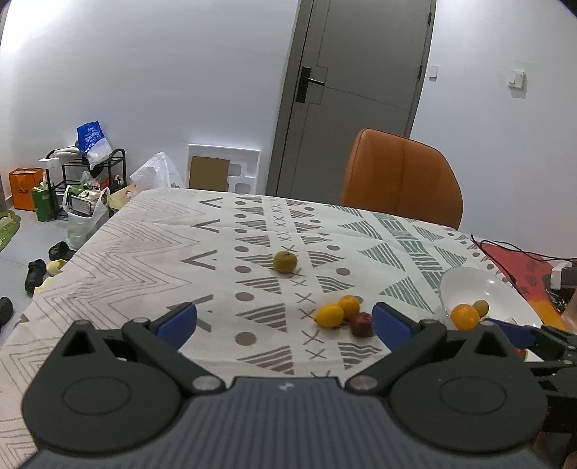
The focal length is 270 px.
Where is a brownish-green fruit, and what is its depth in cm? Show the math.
Location: (285, 262)
Endpoints: (272, 262), (297, 262)
Size in pixels = 297 - 272 = 25 px
Real size ≈ 2.9 cm
Depth = focal length × real size / size in pixels = 270 × 2.9 / 25 = 31.3 cm
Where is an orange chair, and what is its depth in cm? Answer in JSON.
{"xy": [402, 177], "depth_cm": 78.0}
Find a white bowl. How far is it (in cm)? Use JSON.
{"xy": [469, 285], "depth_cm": 31.6}
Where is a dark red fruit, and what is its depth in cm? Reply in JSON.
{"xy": [361, 324], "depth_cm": 24.2}
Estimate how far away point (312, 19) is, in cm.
117.9
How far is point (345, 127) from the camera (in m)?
1.546
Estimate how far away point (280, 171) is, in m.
1.665
